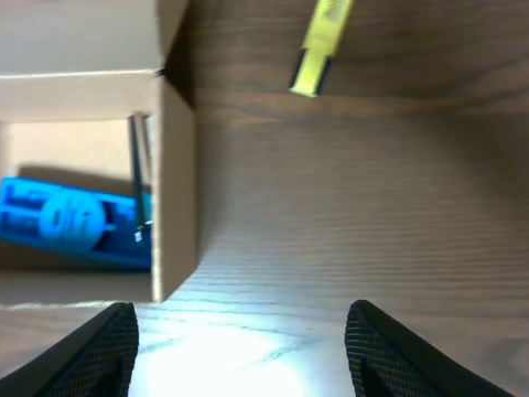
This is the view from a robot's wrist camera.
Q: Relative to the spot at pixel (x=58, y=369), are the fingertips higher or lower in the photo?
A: In the photo, the fingertips appear higher than the spot at pixel (x=58, y=369).
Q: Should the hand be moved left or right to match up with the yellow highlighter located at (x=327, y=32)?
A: For the yellow highlighter located at (x=327, y=32), it's right.
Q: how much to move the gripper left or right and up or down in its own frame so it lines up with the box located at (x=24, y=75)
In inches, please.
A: To line the gripper up with the box located at (x=24, y=75) in its own frame, it should move 5.1 inches left and 1.9 inches up.
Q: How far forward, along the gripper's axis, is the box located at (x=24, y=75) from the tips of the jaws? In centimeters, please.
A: About 15.0 centimeters, forward only.
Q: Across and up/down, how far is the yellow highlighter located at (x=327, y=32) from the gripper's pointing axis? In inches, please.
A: Move the gripper 2.7 inches right and 2.9 inches up.
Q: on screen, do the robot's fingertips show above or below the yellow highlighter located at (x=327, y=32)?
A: The robot's fingertips appear below the yellow highlighter located at (x=327, y=32) in the camera image.
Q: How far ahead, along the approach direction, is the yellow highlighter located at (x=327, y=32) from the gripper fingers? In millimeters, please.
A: Around 238 millimeters to go.
